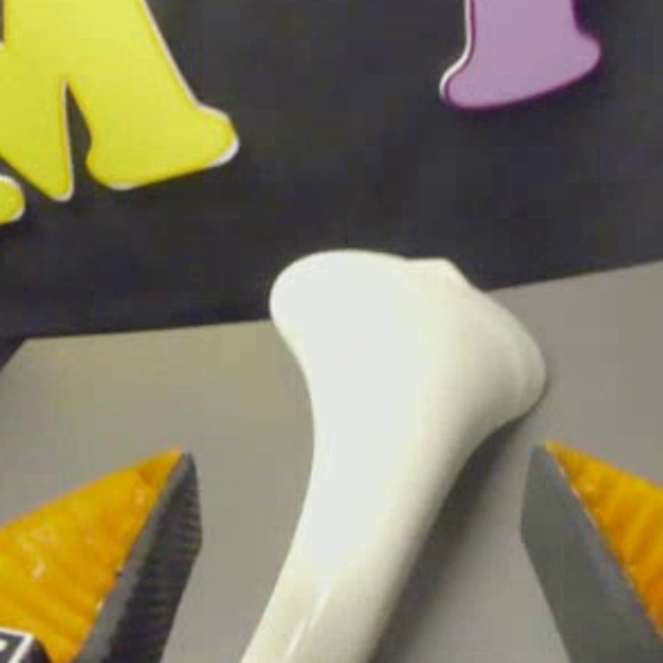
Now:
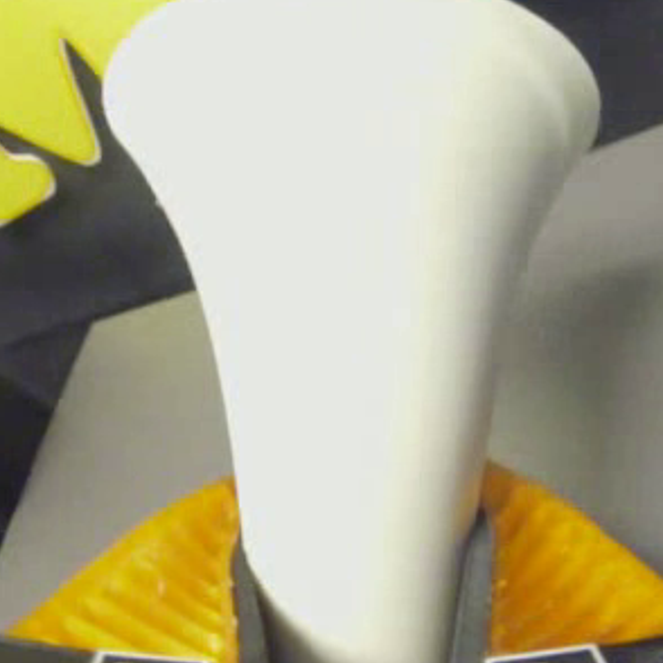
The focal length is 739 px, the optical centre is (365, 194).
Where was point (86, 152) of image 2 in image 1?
[60, 189]
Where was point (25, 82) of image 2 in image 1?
[23, 113]
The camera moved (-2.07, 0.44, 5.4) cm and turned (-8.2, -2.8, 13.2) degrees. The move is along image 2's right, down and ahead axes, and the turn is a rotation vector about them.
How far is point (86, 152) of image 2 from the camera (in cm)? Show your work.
Same point in image 1: (60, 189)
Lens distortion: too large to triangulate
Estimated depth: about 58.0 cm
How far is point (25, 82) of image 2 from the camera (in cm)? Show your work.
Same point in image 1: (23, 113)
Lens distortion: too large to triangulate
Estimated depth: about 54.1 cm
